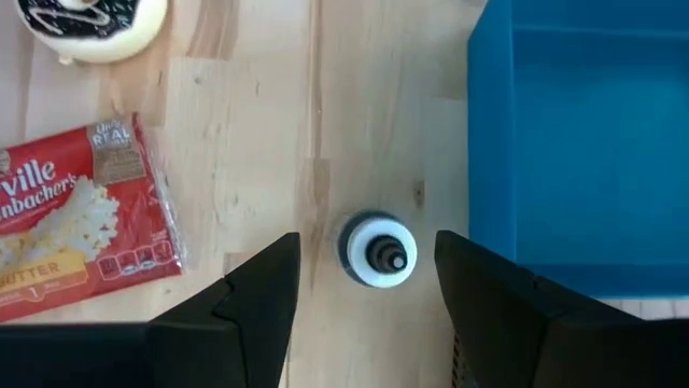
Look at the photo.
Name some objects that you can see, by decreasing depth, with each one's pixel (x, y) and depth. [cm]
blue plastic bin: [578, 140]; 24.8 cm
red popcorn packet: [86, 211]; 20.4 cm
white bottle: [97, 31]; 20.2 cm
white bottle: [375, 248]; 13.5 cm

